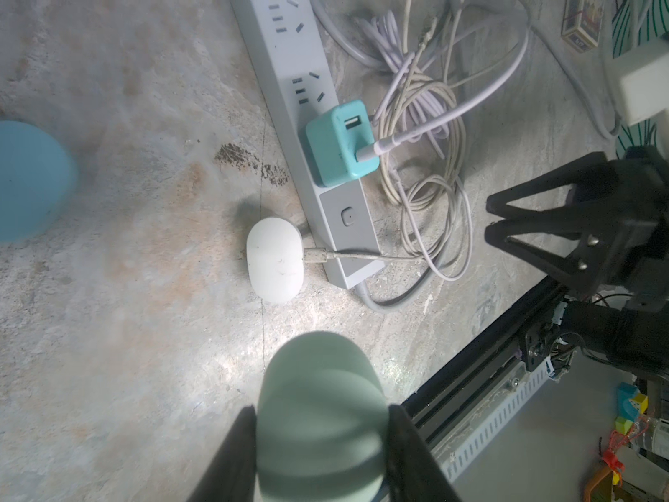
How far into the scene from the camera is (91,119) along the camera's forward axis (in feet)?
0.538

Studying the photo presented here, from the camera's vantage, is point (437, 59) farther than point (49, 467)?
Yes

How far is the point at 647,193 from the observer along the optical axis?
0.196m

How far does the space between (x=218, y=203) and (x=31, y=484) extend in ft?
0.671

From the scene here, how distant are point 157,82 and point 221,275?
0.420 ft

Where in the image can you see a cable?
(356, 255)

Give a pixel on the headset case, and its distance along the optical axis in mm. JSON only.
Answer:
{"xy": [276, 257], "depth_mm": 197}

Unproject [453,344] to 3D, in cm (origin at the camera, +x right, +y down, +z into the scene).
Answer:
(14.4, 10.8, 35.2)

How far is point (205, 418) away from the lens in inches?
8.34

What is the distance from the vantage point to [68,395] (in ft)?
0.552

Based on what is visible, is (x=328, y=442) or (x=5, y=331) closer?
(x=328, y=442)

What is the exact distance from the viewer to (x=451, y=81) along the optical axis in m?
0.310

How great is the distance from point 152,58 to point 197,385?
21.5 centimetres

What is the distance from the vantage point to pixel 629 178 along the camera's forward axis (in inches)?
8.18

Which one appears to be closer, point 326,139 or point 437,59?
point 326,139

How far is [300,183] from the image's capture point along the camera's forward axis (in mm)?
224

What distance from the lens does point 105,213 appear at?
171 mm

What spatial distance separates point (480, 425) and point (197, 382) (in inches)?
14.44

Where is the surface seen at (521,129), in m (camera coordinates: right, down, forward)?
(0.239, -0.145, 0.379)
